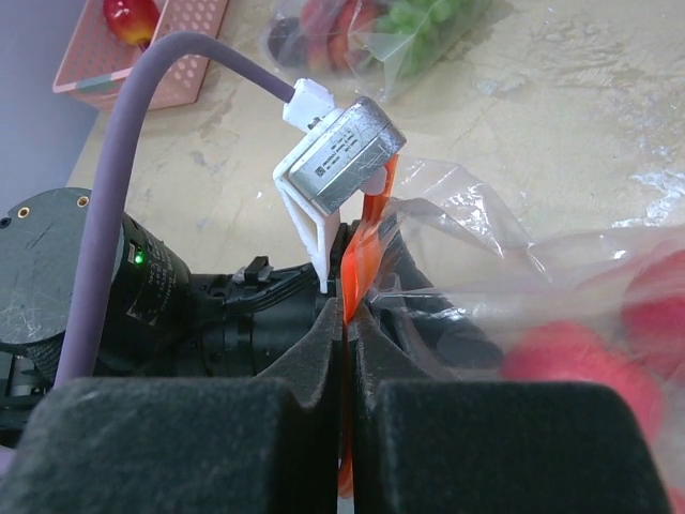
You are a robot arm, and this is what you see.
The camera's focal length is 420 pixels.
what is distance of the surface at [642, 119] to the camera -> About 29.4 cm.
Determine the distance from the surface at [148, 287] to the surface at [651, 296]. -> About 27.5 cm.
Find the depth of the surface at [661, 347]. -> About 24.2 cm.
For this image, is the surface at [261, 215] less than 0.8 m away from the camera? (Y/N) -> Y.
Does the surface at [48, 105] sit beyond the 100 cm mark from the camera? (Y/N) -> N.
